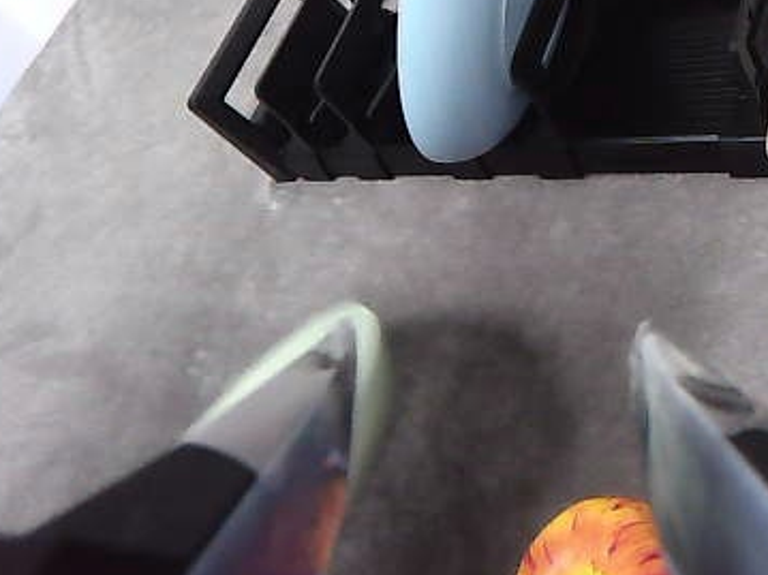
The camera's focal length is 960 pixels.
[request] distance gripper fingertips→the apple seen at x=593, y=567 (mm)? Answer in JSON.
[reply] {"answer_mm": 179}
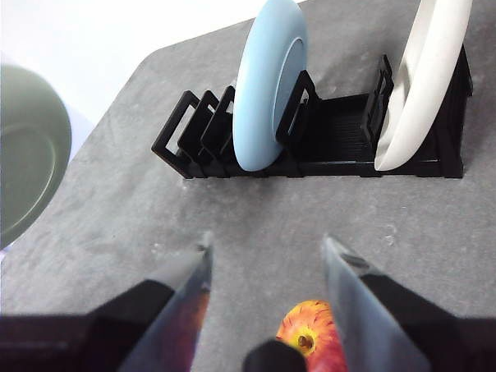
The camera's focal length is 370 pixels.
[request] distance gripper fingertips→the blue plate seen at x=274, y=55 (mm)? Answer in JSON.
[reply] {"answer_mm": 253}
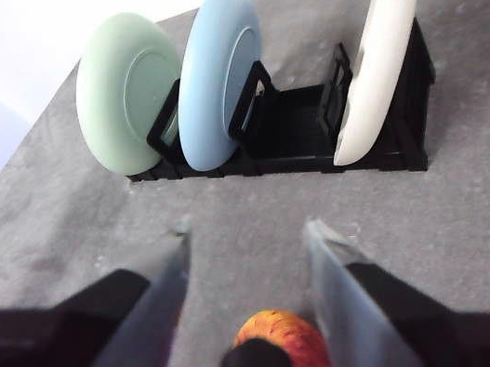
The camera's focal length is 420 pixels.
[request] distance gripper fingertips→the green plate seen at x=129, y=64 (mm)? Answer in JSON.
[reply] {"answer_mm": 386}
